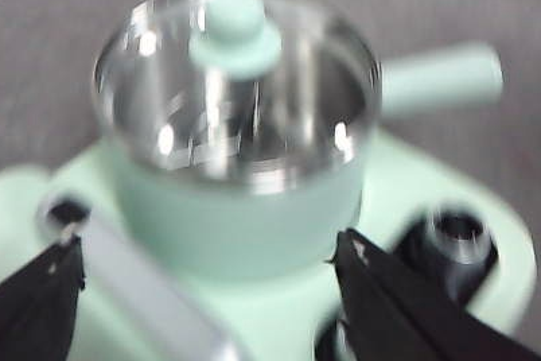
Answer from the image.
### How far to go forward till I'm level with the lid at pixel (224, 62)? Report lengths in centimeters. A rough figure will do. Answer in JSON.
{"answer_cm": 20}

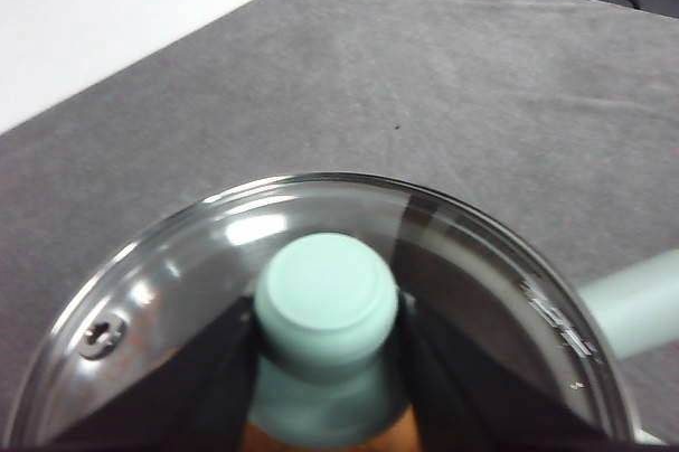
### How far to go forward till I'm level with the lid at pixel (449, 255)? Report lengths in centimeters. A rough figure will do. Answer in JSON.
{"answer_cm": 6}

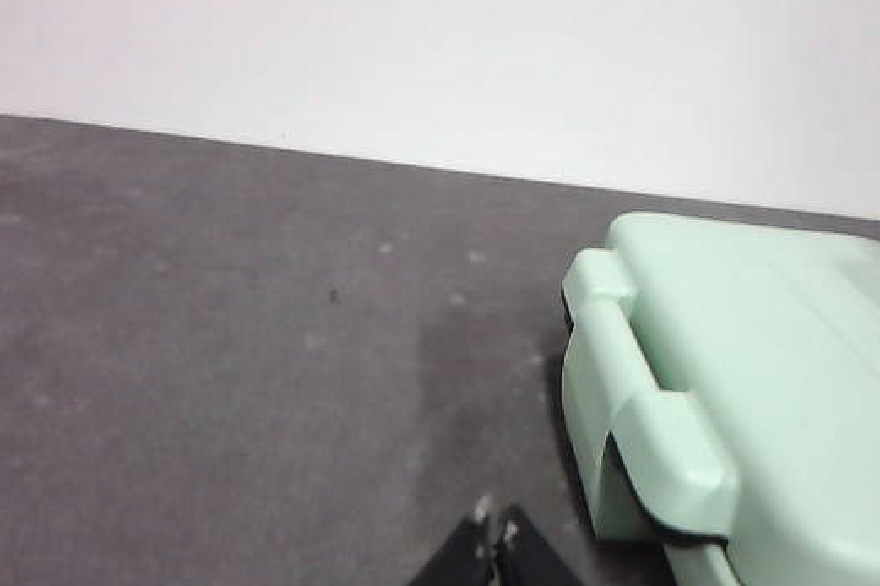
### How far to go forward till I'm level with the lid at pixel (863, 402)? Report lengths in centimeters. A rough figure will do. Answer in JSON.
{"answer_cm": 13}

